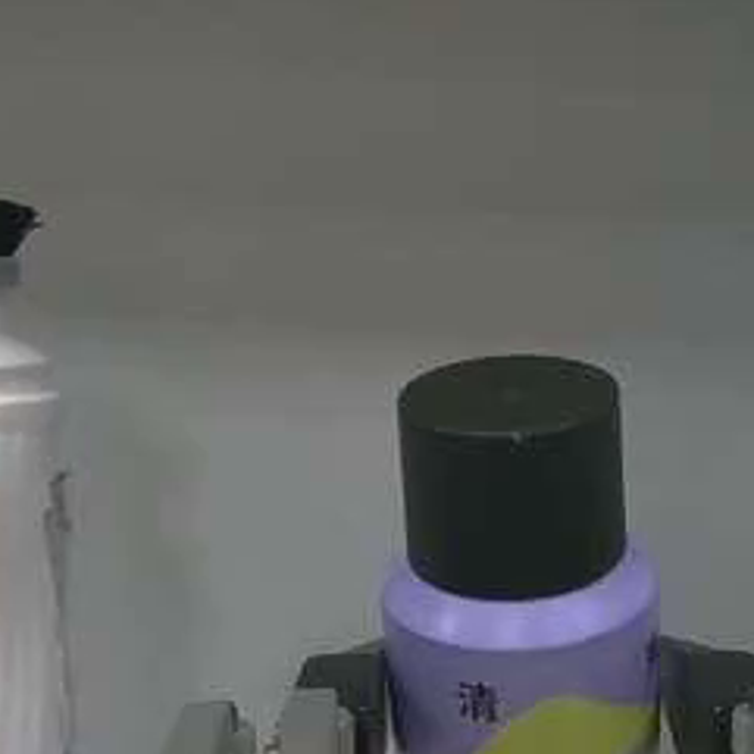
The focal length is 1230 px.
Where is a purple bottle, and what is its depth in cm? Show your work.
Pixel: (517, 599)
Edge pixels: (395, 572), (652, 572)
Apparent size = 652 − 395 = 257 px
True size ≈ 4.3 cm
Distance = focal length × true size / apparent size = 1230 × 4.3 / 257 = 20.6 cm
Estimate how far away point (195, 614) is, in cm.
26.7
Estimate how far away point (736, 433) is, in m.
0.27
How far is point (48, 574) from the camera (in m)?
0.21
